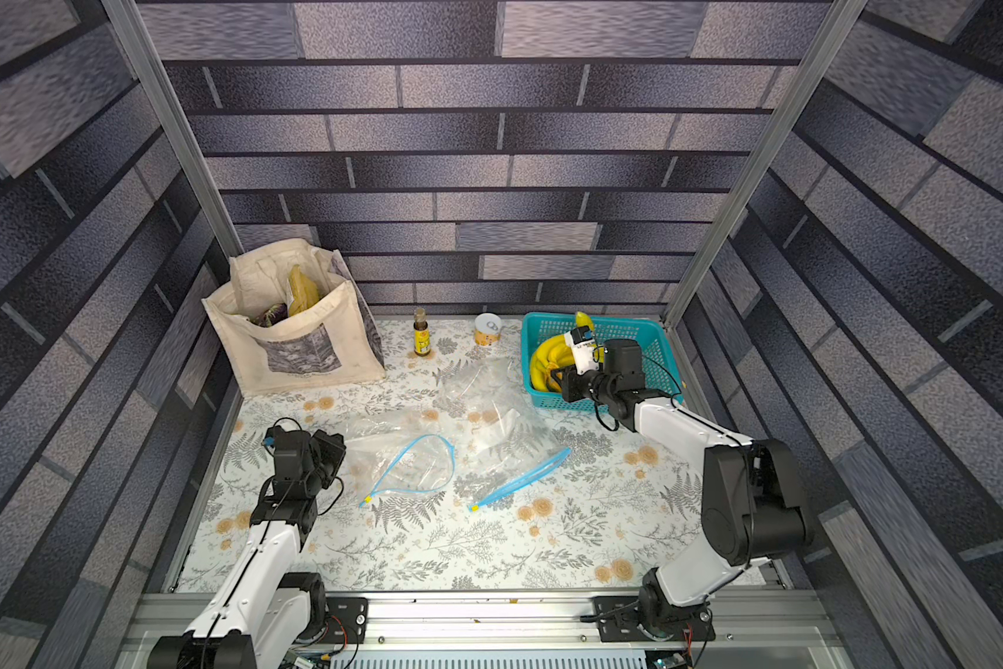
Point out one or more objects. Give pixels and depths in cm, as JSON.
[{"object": "beige canvas tote bag", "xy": [292, 316], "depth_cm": 85.5}, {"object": "small brown sauce bottle", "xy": [422, 328], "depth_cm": 107.7}, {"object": "small yellow tin can", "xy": [487, 325], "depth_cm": 113.7}, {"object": "yellow item in tote", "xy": [306, 291], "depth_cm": 96.9}]
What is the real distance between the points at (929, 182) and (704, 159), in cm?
39.7
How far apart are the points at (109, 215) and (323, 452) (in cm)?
52.6
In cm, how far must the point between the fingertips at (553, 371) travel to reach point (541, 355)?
5.2
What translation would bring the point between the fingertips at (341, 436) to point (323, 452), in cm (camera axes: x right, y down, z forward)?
-0.6, 0.8, -10.4
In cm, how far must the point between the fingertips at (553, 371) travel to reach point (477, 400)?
20.6
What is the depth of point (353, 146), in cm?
90.1
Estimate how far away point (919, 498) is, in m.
0.608
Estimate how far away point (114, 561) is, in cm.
71.1
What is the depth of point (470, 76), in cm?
80.7
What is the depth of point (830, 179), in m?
0.748
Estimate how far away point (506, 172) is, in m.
0.950
